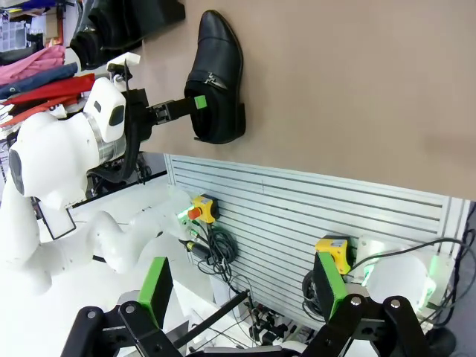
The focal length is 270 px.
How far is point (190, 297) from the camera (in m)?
1.17
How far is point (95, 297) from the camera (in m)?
1.60
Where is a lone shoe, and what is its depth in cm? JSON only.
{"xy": [215, 74], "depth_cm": 46.8}
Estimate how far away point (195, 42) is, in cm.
56.1
